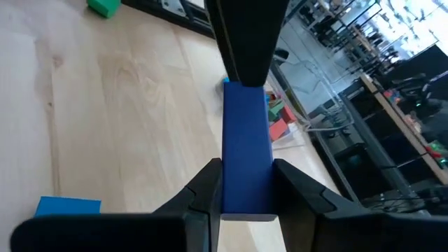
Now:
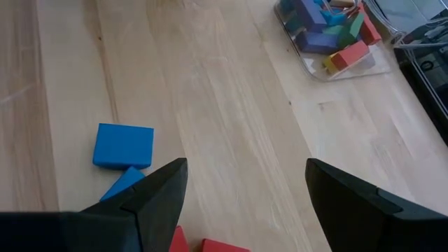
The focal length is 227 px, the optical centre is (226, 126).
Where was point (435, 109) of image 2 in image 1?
[336, 175]
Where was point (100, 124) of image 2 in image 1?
[41, 197]
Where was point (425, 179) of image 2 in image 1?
hidden
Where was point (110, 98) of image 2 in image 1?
[53, 166]
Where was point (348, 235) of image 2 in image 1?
on the gripper
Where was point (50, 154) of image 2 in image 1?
out of view
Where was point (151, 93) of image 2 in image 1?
[99, 161]
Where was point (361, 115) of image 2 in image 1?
hidden
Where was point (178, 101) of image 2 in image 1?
[126, 169]
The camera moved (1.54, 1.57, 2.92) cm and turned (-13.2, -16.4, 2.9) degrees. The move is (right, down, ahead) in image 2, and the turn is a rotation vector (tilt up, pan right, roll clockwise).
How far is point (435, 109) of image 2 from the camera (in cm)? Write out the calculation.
In image 1: (336, 175)
Lens distortion: small
Without the rotation = (336, 175) rotated by (13.2, 16.4, -2.9) degrees = (430, 118)
Shift in y = 118 - 109 = 9 px, too small to triangulate
Estimated depth ≈ 38.9 cm
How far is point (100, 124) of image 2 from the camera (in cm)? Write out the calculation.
In image 1: (41, 197)
Lens distortion: small
Without the rotation = (41, 197) rotated by (13.2, 16.4, -2.9) degrees = (137, 142)
Shift in x = 137 - 100 = 37 px
Pixels from centre = 137 - 226 = -89 px
Depth = (focal length · move right - pixels from centre · move ahead) / shift = (227 · 1.54 - (-89) · 2.92) / 37 = (349.58 - (-259.88)) / 37 = 609.46 / 37 = 16.5 cm
